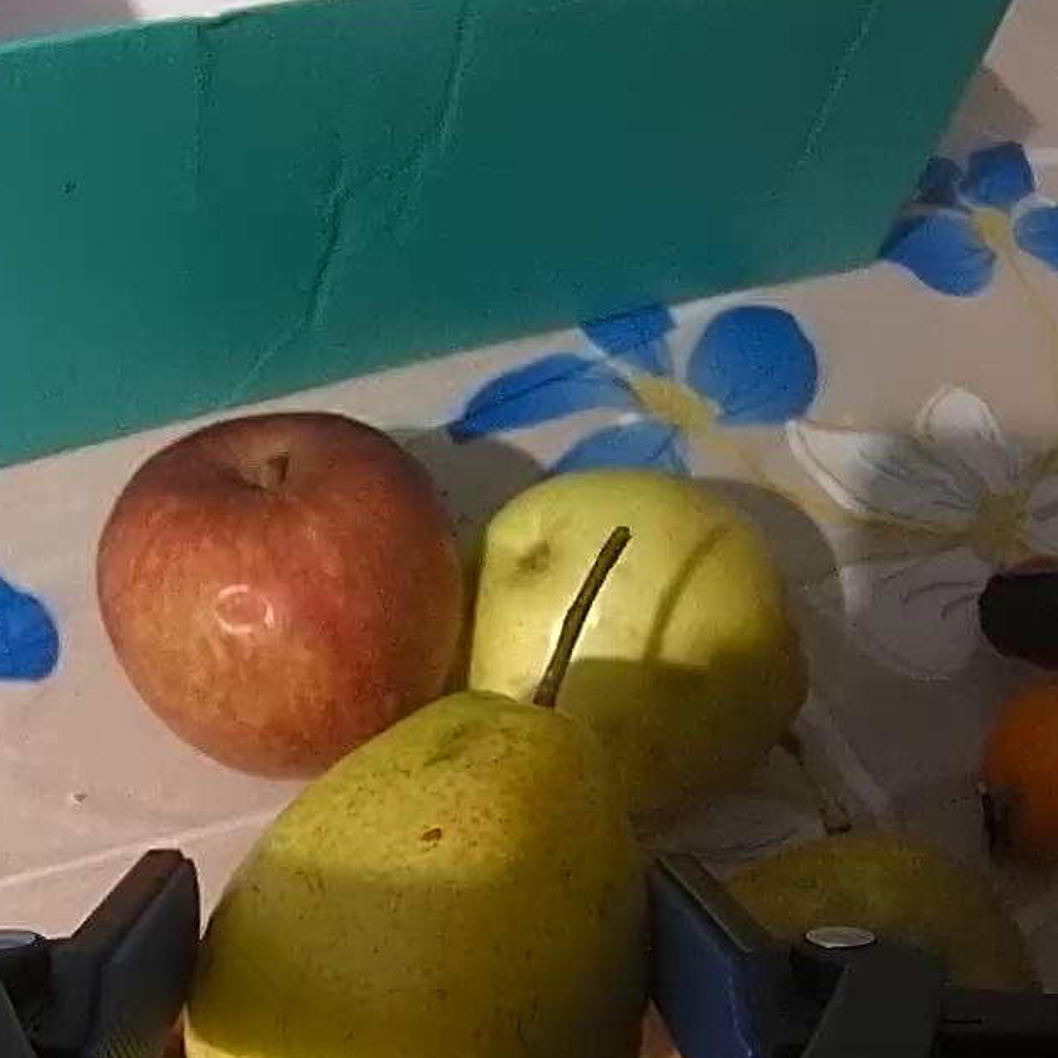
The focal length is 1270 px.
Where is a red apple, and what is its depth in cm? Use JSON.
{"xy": [280, 589], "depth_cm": 19.7}
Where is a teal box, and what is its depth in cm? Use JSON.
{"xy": [344, 220], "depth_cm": 24.4}
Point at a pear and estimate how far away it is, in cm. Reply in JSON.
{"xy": [420, 965], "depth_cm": 12.0}
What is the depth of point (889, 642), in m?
0.28
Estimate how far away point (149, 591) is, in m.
0.20
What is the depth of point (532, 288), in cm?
29.0
